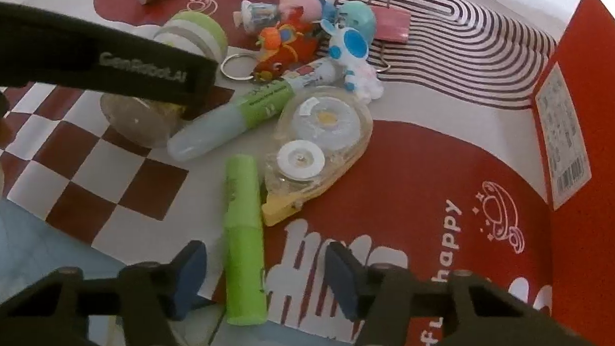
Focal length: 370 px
please estimate depth for the green pen
Roughly is fine.
6 inches

